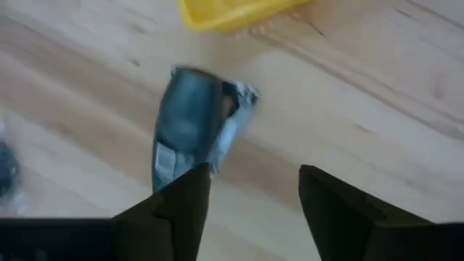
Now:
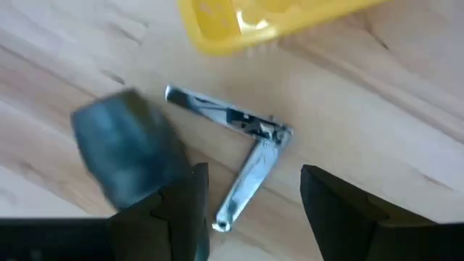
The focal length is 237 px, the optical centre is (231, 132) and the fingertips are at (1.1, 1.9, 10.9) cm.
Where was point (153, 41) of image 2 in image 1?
[160, 35]
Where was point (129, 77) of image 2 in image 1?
[143, 60]
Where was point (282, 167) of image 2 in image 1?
[254, 122]
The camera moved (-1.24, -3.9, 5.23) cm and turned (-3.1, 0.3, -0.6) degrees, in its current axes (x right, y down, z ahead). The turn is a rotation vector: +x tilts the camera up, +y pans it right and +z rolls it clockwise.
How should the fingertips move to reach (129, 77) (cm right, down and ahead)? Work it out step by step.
Match in image 1: (143, 60)
Lens distortion: small
Corrected for the turn = (143, 60) rotated by (3.1, -0.3, 0.6) degrees = (141, 45)
Disparity in y = 45 − 77 = -32 px
Pixels from centre = 45 − 132 = -87 px
Depth = (focal length × move down − pixels from centre × move ahead) ÷ disparity = (237 × (-3.9) − (-87) × 5.23) ÷ (-32) = (-924.3 − (-455.01)) ÷ (-32) = -469.29 ÷ (-32) = 14.7 cm
Right of the camera = (x − centre x) × depth ÷ focal length = (129 − 231) × 14.7 ÷ 237 = -6.3 cm
Down from the camera = (y − centre y) × depth ÷ focal length = (77 − 132) × 14.7 ÷ 237 = -3.4 cm
From the fingertips = (right, down, depth) − fingertips = (-6.3, -3.4, 14.7) − (1.1, 1.9, 10.9) = (-7.4, -5.3, 3.8) cm
Between the fingers? no
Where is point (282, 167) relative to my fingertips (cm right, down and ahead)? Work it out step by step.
Match in image 1: (254, 122)
Lens distortion: small
Corrected for the turn = (254, 122) rotated by (3.1, -0.3, 0.6) degrees = (253, 109)
Disparity in y = 109 − 167 = -58 px
Pixels from centre = 109 − 132 = -23 px
Depth = (focal length × move down − pixels from centre × move ahead) ÷ disparity = (237 × (-3.9) − (-23) × 5.23) ÷ (-58) = (-924.3 − (-120.29)) ÷ (-58) = -804.01 ÷ (-58) = 13.9 cm
Right of the camera = (x − centre x) × depth ÷ focal length = (282 − 231) × 13.9 ÷ 237 = 3.0 cm
Down from the camera = (y − centre y) × depth ÷ focal length = (167 − 132) × 13.9 ÷ 237 = 2.1 cm
From the fingertips = (right, down, depth) − fingertips = (3.0, 2.1, 13.9) − (1.1, 1.9, 10.9) = (1.9, 0.2, 3.0) cm
Between the fingers? no
